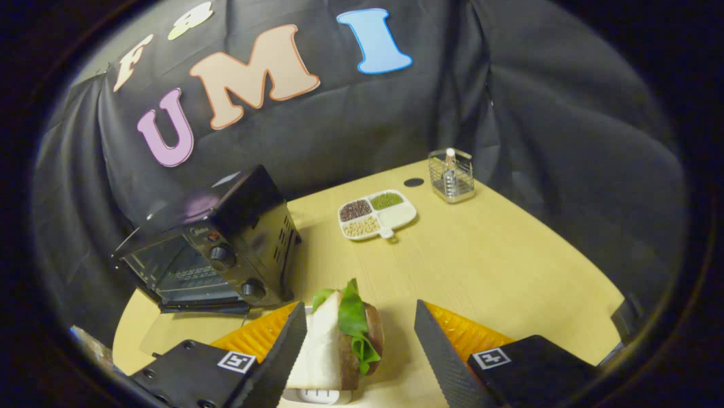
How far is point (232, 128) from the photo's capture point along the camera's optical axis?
0.584m

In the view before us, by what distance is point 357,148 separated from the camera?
2.153 feet

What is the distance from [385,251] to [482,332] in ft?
0.808

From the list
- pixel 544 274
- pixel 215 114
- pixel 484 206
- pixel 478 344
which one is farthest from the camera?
pixel 215 114

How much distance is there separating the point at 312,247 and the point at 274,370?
0.330 m

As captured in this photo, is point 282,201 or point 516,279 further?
point 282,201

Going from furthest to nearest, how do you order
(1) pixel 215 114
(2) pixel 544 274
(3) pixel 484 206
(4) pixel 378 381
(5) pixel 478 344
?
(1) pixel 215 114, (3) pixel 484 206, (2) pixel 544 274, (4) pixel 378 381, (5) pixel 478 344

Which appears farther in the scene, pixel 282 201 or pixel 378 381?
pixel 282 201

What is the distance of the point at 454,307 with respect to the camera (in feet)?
0.692

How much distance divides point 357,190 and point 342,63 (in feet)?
1.407

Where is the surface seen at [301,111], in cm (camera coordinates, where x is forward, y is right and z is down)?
(58.8, -17.7, -31.1)

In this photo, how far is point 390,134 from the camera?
0.643 metres

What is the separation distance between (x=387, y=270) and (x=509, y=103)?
696 millimetres

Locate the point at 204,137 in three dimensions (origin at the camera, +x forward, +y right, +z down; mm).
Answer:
(580, -523, -263)

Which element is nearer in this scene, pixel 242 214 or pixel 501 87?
pixel 242 214

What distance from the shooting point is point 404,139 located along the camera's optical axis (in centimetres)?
65.5

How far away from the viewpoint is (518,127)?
544 mm

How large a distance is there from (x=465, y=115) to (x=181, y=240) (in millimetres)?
944

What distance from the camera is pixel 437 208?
391 mm

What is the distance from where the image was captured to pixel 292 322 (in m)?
0.106

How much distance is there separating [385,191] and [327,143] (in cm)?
28.2

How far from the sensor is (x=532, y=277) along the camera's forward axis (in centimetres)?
20.4

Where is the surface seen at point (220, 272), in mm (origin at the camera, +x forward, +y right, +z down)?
(219, -172, 91)
